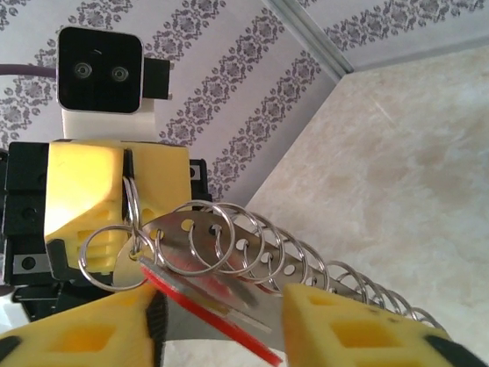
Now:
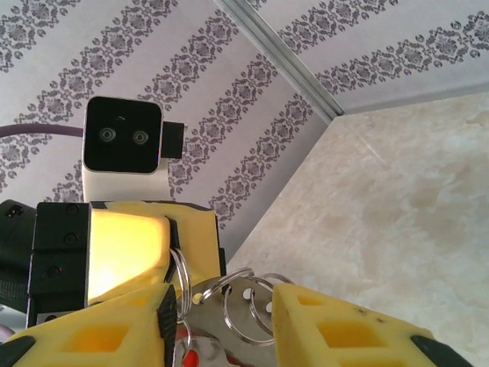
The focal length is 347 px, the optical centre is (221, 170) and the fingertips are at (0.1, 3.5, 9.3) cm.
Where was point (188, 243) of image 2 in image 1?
[144, 173]
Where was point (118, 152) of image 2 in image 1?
[96, 90]
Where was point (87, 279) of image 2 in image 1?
[44, 217]
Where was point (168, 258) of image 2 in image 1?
[120, 190]
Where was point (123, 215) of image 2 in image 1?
[77, 147]
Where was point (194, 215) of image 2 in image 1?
[158, 150]
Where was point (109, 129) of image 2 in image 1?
[84, 64]
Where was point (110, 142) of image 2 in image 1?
[86, 79]
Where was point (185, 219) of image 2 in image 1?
[143, 149]
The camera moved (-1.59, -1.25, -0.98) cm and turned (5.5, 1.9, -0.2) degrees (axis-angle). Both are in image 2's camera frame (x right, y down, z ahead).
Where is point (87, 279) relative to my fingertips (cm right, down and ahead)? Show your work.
Same point in image 1: (44, 217)
Lens distortion: small
Corrected for the turn = (44, 217) rotated by (-5.5, -1.9, 0.2) degrees = (26, 252)
Parallax in x = 26 - 87 = -61 px
Pixels from centre = 26 - 221 = -195 px
Depth = (focal length * move right - pixels from centre * move ahead) / parallax = (347 * (-1.59) - (-195) * (-0.98)) / (-61) = (-551.73 - 191.1) / (-61) = -742.83 / (-61) = 12.2 cm
Right of the camera = (x - centre x) * depth / focal length = (87 - 221) * 12.2 / 347 = -4.7 cm
Down from the camera = (y - centre y) * depth / focal length = (279 - 170) * 12.2 / 347 = 3.8 cm
Offset = (right, down, depth) - fingertips = (-4.7, 3.8, 12.2) - (0.1, 3.5, 9.3) = (-4.8, 0.3, 2.9) cm
If I closed now, would that point be between the fingertips? no
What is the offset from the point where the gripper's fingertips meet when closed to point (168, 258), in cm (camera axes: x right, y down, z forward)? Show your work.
Same point in image 1: (120, 190)
Lens distortion: small
Corrected for the turn = (120, 190) rotated by (-5.5, -1.9, 0.2) degrees = (106, 224)
Parallax in x = 106 - 168 = -62 px
Pixels from centre = 106 - 221 = -115 px
Depth = (focal length * move right - pixels from centre * move ahead) / parallax = (347 * (-1.59) - (-115) * (-0.98)) / (-62) = (-551.73 - 112.7) / (-62) = -664.43 / (-62) = 10.7 cm
Right of the camera = (x - centre x) * depth / focal length = (168 - 221) * 10.7 / 347 = -1.6 cm
Down from the camera = (y - centre y) * depth / focal length = (258 - 170) * 10.7 / 347 = 2.7 cm
Offset = (right, down, depth) - fingertips = (-1.6, 2.7, 10.7) - (0.1, 3.5, 9.3) = (-1.7, -0.8, 1.4) cm
If I closed now, would that point be between the fingertips? no
